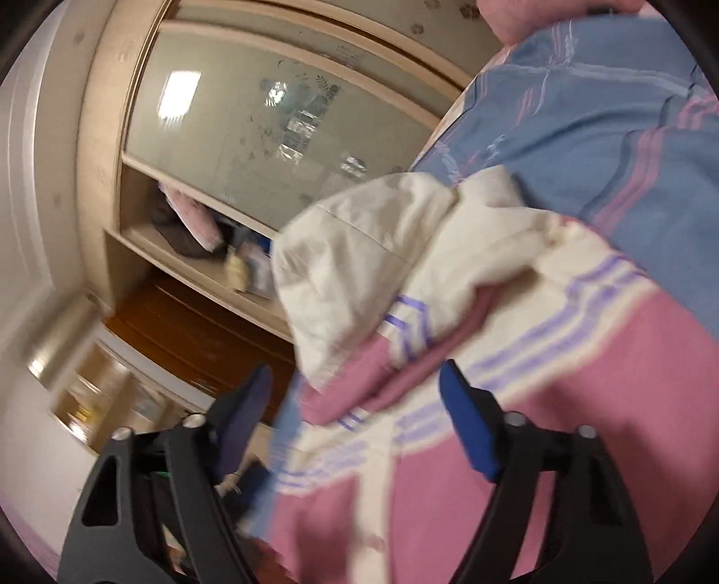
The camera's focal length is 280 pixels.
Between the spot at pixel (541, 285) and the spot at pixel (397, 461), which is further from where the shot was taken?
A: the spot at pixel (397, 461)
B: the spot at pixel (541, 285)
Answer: A
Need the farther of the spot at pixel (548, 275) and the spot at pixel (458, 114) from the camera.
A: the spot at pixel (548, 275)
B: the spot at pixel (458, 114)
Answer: B
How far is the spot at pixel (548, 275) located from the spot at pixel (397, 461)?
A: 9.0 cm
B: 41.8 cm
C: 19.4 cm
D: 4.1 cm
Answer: C
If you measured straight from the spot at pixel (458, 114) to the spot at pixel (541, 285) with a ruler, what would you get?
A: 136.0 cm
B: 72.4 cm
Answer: B
